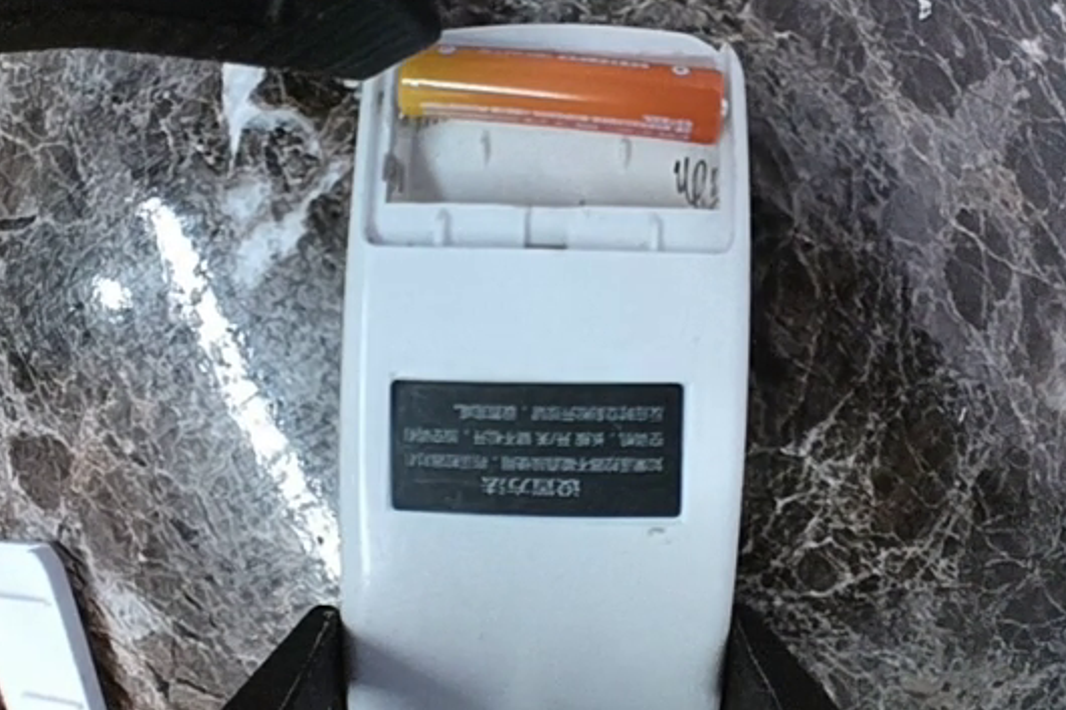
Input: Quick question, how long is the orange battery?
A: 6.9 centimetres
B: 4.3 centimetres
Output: B
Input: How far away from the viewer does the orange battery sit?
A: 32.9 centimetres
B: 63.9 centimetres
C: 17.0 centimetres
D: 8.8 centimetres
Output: D
